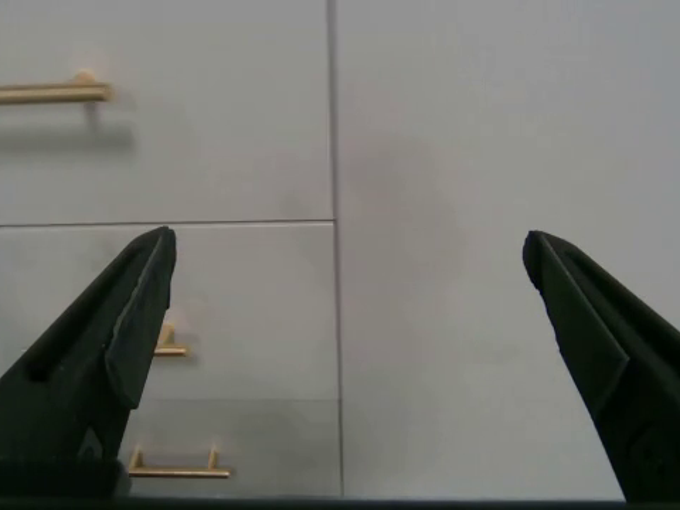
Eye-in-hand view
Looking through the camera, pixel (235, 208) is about 0.352 m away.
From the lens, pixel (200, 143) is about 0.317 m away.
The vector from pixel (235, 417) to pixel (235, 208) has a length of 0.300 m.
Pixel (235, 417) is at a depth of 0.542 m.
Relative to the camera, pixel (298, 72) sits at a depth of 0.288 m.
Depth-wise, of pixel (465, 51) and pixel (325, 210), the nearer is pixel (465, 51).
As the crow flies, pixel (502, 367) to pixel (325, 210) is 0.285 m.
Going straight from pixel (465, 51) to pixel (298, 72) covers 0.104 m.
